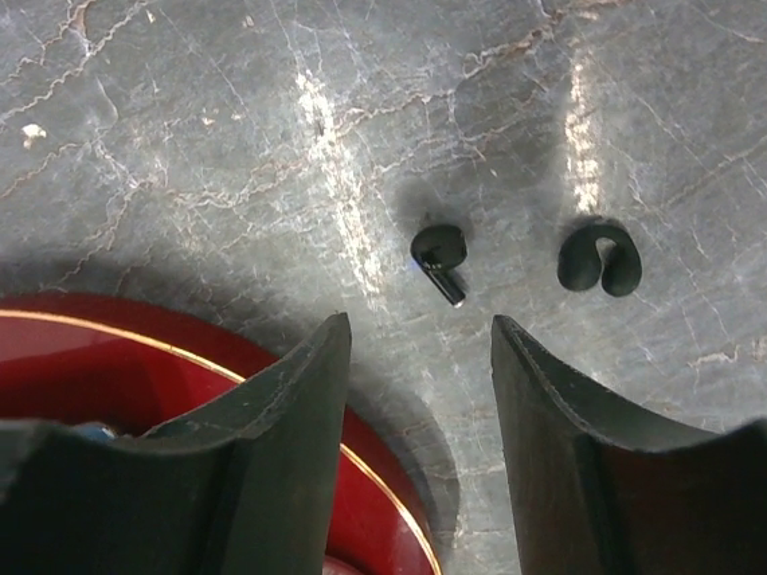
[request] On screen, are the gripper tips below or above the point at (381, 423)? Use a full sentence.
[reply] The gripper tips appear above the point at (381, 423) in the image.
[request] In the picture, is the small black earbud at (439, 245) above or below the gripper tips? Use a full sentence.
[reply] The small black earbud at (439, 245) appears above the gripper tips in the picture.
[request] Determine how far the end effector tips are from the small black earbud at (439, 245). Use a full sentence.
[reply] Measured from the fingertips, the small black earbud at (439, 245) is 0.031 meters away.
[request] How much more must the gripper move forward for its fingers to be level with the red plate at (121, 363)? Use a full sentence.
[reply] Moving straight along its axis, the tool tip reaches the level of the red plate after 0.026 meters.
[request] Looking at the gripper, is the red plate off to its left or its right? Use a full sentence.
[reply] With respect to the fingers, the red plate is located on the left.
